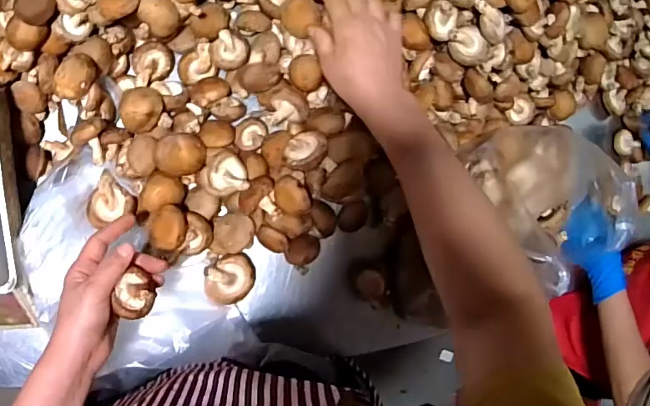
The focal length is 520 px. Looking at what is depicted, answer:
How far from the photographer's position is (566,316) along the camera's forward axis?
2.686ft

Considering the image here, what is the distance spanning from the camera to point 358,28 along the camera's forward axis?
0.52 meters

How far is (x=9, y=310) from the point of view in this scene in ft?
1.73

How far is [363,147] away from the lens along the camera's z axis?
63.2 cm

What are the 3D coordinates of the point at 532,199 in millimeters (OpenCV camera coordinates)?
(269, 5, 621)

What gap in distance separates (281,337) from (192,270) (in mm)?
174

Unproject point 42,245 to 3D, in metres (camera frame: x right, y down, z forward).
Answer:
(-0.306, 0.055, 0.503)

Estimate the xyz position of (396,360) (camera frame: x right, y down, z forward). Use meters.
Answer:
(0.240, 0.477, 1.519)

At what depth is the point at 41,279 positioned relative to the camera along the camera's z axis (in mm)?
516

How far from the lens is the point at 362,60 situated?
0.50 meters

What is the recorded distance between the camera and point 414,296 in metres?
0.64

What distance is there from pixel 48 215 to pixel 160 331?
0.20 metres

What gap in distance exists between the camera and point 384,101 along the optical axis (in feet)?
1.60

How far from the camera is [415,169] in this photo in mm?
463
